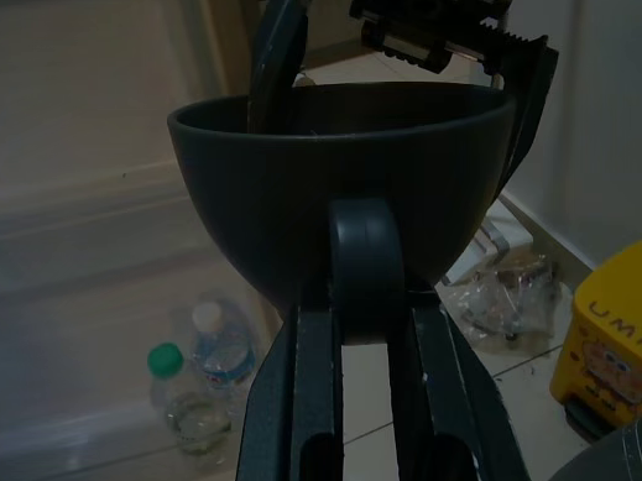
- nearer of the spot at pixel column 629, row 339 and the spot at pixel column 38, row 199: spot at pixel column 38, row 199
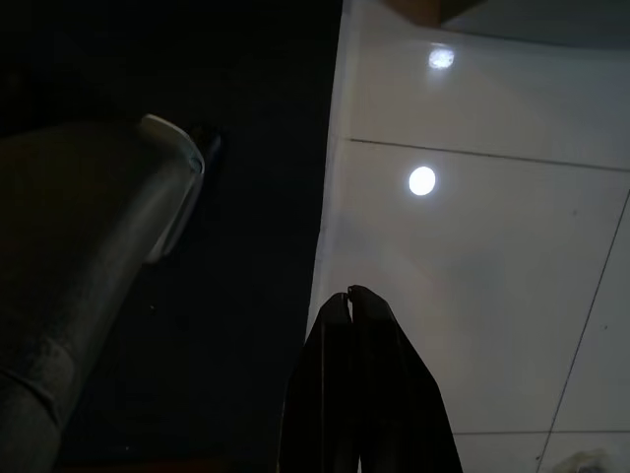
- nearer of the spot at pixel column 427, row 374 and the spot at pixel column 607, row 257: spot at pixel column 427, row 374
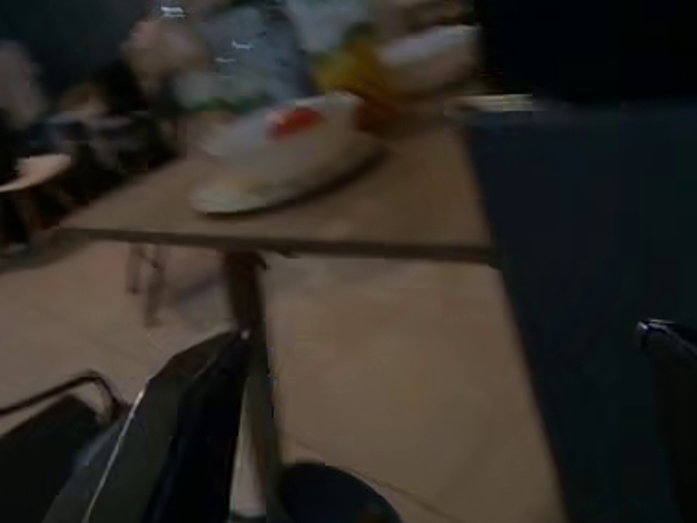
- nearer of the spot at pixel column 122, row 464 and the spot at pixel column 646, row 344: spot at pixel column 122, row 464
